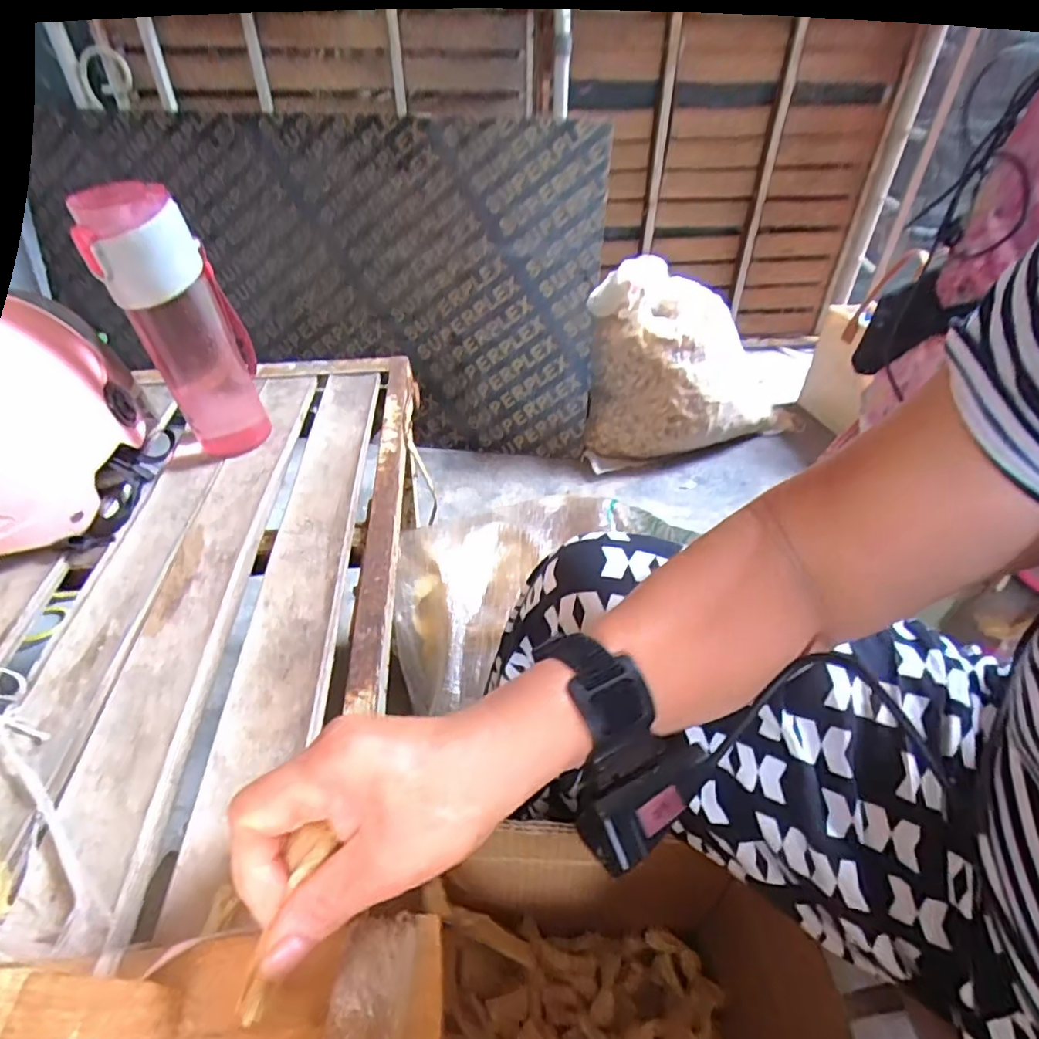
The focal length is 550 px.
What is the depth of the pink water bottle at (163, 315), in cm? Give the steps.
Opposite edges: (101, 184), (259, 445)
True size ≈ 26.4 cm
Size in the image = √((259 - 101)² + (445 - 184)²) = 305 px
Distance from the camera = focal length × true size / size in the image = 550 × 26.4 / 305 = 47.6 cm
